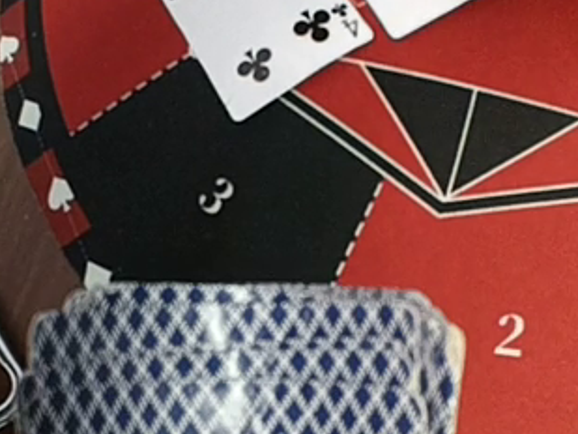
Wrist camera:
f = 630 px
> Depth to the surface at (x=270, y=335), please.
I'd say 6.6 cm.
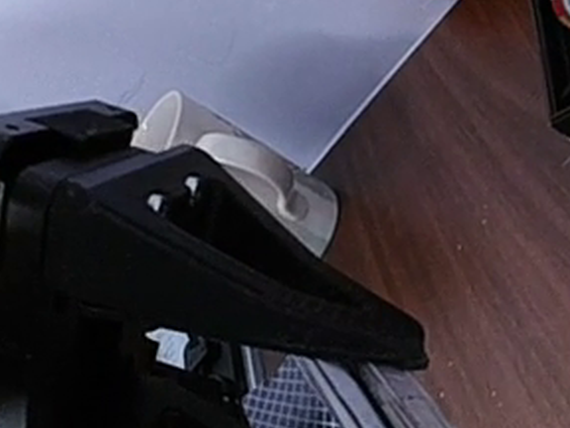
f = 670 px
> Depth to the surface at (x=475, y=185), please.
I'd say 37.2 cm.
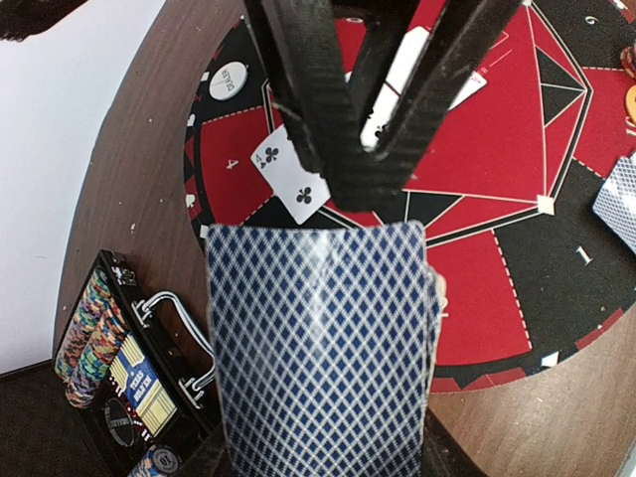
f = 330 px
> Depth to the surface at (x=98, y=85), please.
I'd say 38.7 cm.
